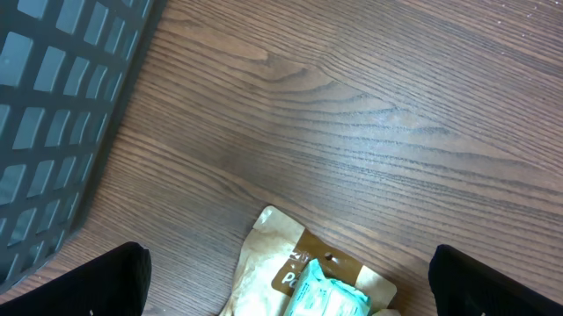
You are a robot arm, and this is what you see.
spatial distance the surface at (274, 272) to the surface at (62, 269) ... 22 cm
the surface at (158, 188) distance to camera ... 28 cm
the surface at (298, 219) depth (from camera) ... 28 cm
